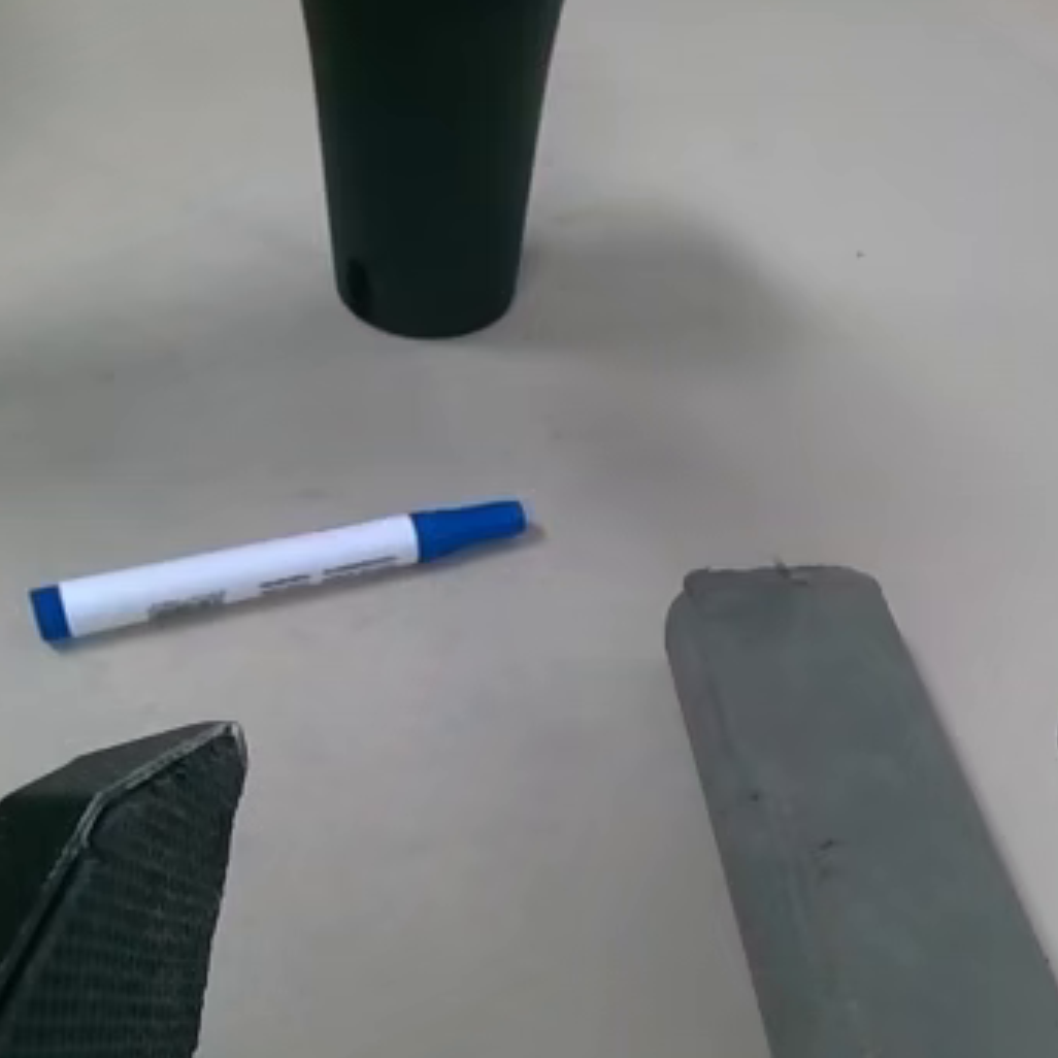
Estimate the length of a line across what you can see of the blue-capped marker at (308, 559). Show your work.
Physical span ≈ 12.7 cm
Endpoints: (34, 618), (524, 513)
Span in pixels = √((524 − 34)² + (618 − 513)²) = 501 px
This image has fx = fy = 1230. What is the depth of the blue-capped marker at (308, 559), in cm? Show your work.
Distance from the camera = focal length × physical span ÷ span in pixels = 1230 × 12.7 ÷ 501 = 31.2 cm
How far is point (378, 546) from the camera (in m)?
0.321
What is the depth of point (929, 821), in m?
0.261
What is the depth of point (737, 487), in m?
0.359
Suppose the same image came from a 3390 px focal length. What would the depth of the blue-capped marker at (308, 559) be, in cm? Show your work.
Distance from the camera = focal length × physical span ÷ span in pixels = 3390 × 12.7 ÷ 501 = 85.9 cm
